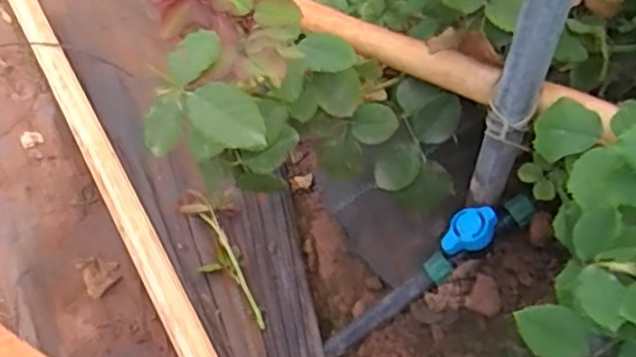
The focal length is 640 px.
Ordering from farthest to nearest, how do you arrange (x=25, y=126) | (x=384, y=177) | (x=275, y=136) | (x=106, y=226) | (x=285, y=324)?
(x=25, y=126) → (x=106, y=226) → (x=285, y=324) → (x=384, y=177) → (x=275, y=136)

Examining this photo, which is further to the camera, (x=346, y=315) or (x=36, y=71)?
(x=36, y=71)

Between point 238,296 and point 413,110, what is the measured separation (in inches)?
9.54

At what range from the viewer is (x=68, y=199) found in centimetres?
66.7

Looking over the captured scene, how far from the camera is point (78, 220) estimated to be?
653 mm

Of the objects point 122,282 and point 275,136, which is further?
point 122,282

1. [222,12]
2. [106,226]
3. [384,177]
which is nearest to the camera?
[222,12]

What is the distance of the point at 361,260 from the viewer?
1.881ft

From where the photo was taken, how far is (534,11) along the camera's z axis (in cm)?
34.0

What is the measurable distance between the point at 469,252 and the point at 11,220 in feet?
1.518

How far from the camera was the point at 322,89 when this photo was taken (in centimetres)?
44.4

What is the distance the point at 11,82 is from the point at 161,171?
0.252 metres

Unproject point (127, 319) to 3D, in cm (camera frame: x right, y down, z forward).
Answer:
(-18.1, 13.4, 61.1)

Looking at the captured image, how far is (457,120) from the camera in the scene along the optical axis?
0.480 m

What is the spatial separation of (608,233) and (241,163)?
0.222m

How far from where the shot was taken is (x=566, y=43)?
425 millimetres

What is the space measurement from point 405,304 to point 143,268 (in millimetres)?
249

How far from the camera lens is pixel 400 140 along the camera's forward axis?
49.7cm

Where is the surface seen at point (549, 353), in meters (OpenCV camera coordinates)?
(0.116, 0.088, 0.323)

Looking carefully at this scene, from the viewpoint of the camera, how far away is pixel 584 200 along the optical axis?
1.016 feet

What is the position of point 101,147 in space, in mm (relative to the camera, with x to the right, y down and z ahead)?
(-221, -31, 660)

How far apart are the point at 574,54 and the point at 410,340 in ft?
0.840
